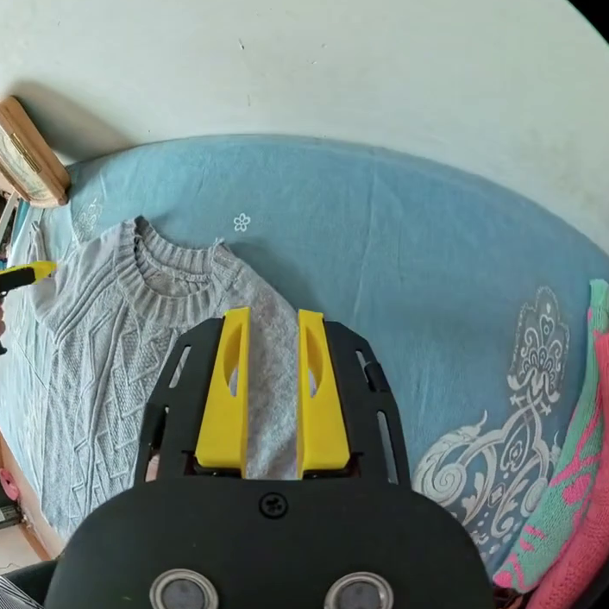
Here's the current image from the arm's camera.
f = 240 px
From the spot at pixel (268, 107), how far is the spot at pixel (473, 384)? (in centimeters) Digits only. 60.5
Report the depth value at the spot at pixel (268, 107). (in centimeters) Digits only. 39.2
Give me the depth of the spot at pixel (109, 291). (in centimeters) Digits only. 42.2
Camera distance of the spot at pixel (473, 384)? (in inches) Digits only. 12.3
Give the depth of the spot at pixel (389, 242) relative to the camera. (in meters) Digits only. 0.365
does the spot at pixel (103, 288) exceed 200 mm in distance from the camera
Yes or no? yes
